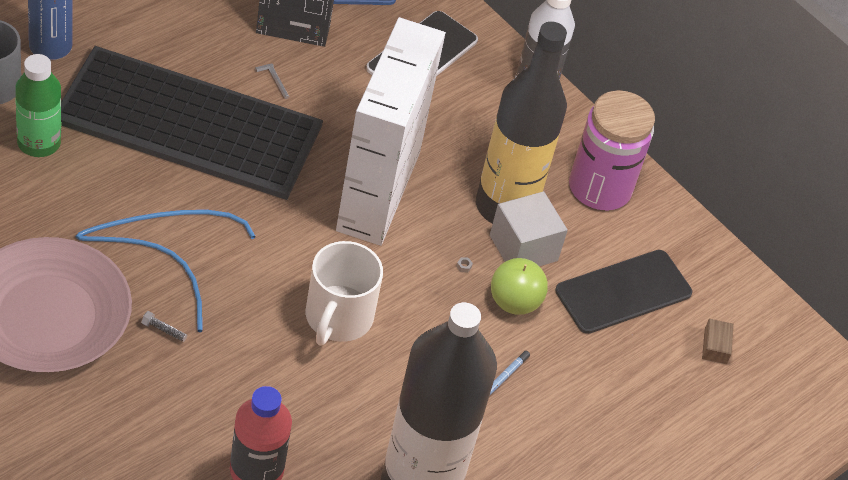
the bottle at (261,437) depth: 2.04 m
pixel (57,287) depth from viewpoint: 2.24 m
depth to the hex key at (275,77): 2.48 m
the box at (389,130) z-depth: 2.19 m
pixel (786,294) depth estimate: 2.38 m
pixel (517,267) depth estimate: 2.28 m
pixel (324,442) depth (from camera): 2.16 m
pixel (510,222) camera distance: 2.31 m
